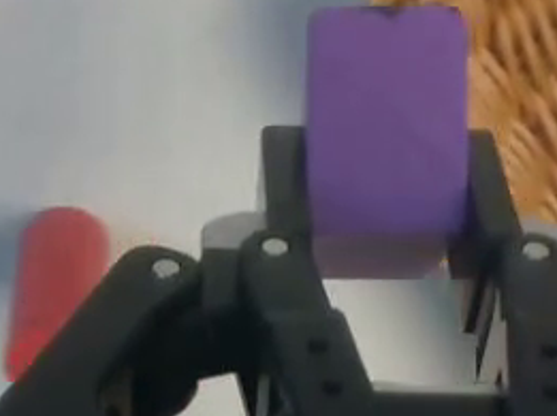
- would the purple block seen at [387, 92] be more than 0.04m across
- No.
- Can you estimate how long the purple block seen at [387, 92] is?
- About 0.042m, I think.
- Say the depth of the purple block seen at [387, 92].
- The depth is 0.203m.
